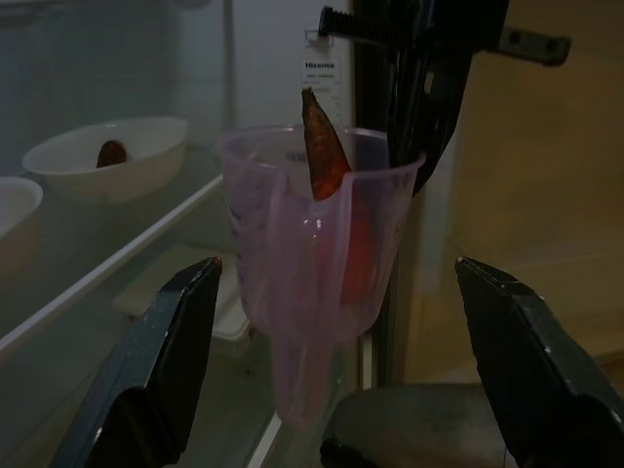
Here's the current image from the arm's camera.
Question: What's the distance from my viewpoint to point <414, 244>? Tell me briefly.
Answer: Along the camera's viewing axis, point <414, 244> is 47.6 cm out.

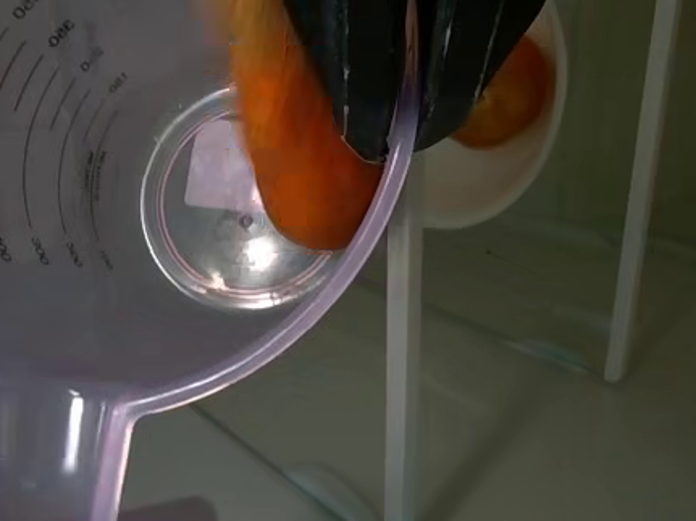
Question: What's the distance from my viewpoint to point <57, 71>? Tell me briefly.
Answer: Along the camera's viewing axis, point <57, 71> is 15.2 cm out.

